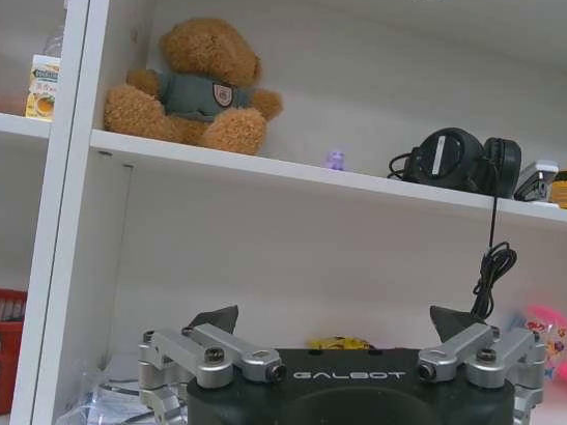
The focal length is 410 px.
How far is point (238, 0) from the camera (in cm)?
69.9
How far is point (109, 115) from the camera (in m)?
0.460
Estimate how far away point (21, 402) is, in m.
0.418
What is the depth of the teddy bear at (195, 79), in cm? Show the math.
Actual span ~ 20.5 cm
Endpoints: (134, 70), (278, 93)
Apparent span = sqrt((278 - 134)**2 + (93 - 70)**2) = 146 px
Distance from the camera = focal length * actual span / apparent span = 410 * 20.5 / 146 = 57.6 cm
